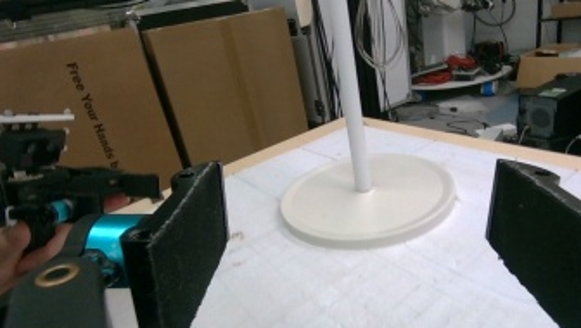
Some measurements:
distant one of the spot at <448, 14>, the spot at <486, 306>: the spot at <448, 14>
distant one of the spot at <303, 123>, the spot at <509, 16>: the spot at <509, 16>
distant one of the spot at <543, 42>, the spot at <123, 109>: the spot at <543, 42>
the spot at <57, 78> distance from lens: 1.69 m
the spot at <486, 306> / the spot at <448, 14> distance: 3.04 m
